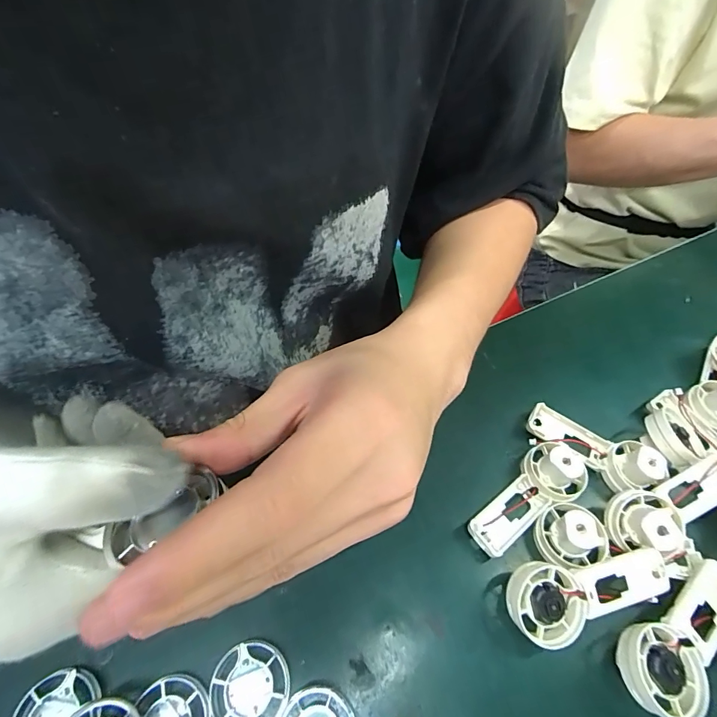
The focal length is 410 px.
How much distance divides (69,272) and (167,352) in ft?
0.165

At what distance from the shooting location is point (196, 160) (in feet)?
0.531

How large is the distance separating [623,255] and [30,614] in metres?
0.767

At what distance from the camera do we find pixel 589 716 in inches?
8.40

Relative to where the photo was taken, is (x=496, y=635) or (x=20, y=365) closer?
(x=20, y=365)

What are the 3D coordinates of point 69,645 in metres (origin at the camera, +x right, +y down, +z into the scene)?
(-0.152, 0.151, 0.216)

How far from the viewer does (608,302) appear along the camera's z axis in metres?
0.383

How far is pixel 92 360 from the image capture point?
0.603 ft

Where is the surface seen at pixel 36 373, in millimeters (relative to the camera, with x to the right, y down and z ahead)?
(-145, 7, 185)

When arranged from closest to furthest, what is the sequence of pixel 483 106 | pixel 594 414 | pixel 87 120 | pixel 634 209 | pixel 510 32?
pixel 87 120 < pixel 510 32 < pixel 483 106 < pixel 594 414 < pixel 634 209

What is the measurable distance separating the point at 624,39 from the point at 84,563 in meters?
0.638

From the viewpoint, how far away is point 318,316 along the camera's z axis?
0.930 feet

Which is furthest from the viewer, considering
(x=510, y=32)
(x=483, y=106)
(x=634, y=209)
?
(x=634, y=209)

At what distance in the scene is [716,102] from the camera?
1.572ft

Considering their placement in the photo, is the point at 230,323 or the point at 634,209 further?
the point at 634,209

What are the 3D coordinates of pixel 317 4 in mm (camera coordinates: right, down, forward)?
(-15, -134, 156)

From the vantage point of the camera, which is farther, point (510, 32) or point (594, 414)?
point (594, 414)

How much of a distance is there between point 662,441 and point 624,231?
47.4cm

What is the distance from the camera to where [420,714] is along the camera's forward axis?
207mm

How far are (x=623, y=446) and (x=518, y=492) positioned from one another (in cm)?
8.6

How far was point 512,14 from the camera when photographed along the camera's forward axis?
20.6 centimetres

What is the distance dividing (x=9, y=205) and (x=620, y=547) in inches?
13.24

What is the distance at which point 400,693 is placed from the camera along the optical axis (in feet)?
0.698
